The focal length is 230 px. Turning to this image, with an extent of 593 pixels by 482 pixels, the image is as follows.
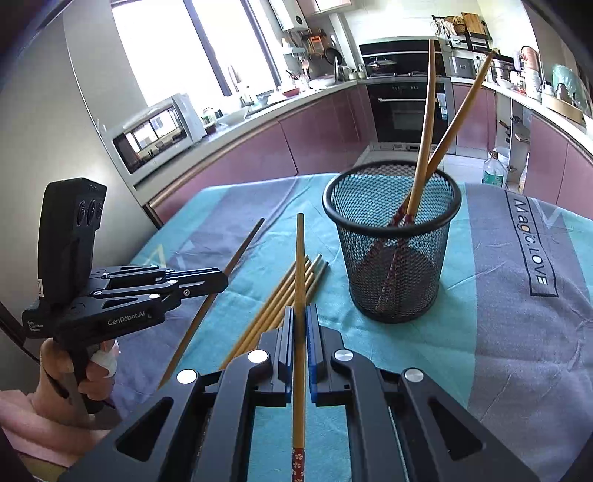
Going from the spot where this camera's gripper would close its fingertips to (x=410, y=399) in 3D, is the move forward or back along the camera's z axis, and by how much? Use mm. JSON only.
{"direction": "back", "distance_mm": 75}

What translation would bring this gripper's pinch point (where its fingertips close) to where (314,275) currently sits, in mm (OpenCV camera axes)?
(15, -18, 95)

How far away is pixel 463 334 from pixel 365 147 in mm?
2274

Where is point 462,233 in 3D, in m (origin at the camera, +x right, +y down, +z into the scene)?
(0.178, -0.026, 0.199)

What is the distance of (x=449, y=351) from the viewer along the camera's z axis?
0.428 ft

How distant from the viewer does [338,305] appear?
195mm

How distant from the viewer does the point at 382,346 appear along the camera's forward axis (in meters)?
0.16

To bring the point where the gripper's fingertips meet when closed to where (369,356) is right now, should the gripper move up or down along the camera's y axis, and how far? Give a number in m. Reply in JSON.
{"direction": "down", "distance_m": 0.038}

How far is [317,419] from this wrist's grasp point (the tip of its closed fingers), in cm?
7.8

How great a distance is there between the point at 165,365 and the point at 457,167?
221.1 cm

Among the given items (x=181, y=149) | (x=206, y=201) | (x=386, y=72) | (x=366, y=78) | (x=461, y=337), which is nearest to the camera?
(x=461, y=337)

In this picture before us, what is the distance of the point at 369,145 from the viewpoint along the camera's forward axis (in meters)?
2.09

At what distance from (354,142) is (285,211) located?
5.940 feet

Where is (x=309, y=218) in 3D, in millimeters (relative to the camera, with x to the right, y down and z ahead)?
(15, -50, 299)

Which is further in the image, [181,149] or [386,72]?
[386,72]

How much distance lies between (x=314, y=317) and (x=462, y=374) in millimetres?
121

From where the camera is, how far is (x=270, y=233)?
0.997ft

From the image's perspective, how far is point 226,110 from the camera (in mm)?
1231

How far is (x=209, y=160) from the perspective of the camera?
2.333ft

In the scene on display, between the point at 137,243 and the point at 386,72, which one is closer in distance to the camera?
the point at 137,243

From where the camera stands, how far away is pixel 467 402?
9.8 cm

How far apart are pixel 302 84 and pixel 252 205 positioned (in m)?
1.98

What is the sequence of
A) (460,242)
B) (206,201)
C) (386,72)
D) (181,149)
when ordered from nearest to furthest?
(460,242)
(206,201)
(181,149)
(386,72)

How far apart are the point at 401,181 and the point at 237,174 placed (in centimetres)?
78.7

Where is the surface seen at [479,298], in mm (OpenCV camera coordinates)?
(155, 35, 147)

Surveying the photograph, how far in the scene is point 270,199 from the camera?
36.7cm

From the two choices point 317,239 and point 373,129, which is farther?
point 373,129
